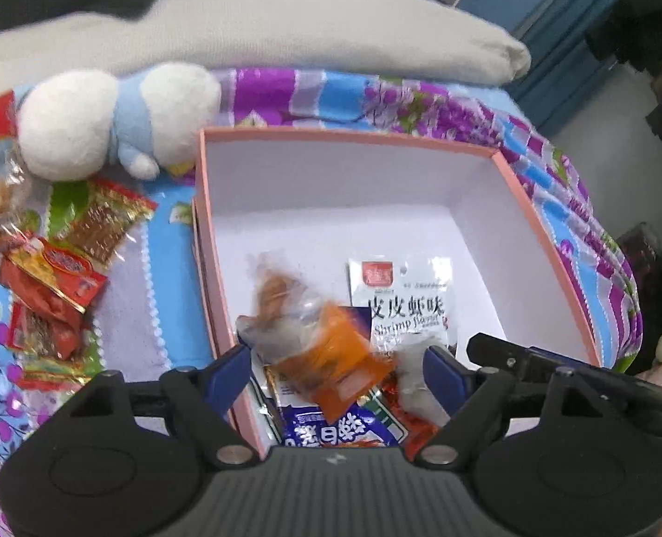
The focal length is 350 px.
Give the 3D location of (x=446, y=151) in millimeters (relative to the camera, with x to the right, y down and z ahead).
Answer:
(124, -127, 346)

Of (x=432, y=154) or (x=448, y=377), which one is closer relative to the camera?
(x=448, y=377)

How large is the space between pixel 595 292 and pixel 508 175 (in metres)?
0.37

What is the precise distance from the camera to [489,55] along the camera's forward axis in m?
0.70

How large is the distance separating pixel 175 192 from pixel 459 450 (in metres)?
0.34

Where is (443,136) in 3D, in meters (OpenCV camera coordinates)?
(0.188, -0.223, 0.534)

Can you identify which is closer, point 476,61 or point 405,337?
point 405,337

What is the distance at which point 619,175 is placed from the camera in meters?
1.59

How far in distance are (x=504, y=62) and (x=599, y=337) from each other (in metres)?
0.75

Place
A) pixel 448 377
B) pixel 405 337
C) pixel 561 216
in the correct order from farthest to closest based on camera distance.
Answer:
pixel 561 216 → pixel 405 337 → pixel 448 377

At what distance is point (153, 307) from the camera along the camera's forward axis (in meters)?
0.27

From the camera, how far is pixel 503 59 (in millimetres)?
743

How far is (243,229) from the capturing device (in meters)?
0.34

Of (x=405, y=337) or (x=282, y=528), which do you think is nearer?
(x=282, y=528)

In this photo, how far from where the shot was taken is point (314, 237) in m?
0.36

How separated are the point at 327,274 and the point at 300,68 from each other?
0.30 m

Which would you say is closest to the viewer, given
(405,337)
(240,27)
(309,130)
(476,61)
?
(309,130)

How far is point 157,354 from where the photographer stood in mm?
253

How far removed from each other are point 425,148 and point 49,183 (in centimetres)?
40.0

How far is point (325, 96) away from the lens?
1.378ft

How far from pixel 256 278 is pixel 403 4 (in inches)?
29.81

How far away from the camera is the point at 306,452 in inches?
2.39

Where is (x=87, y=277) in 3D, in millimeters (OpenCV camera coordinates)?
(-211, 7, 247)
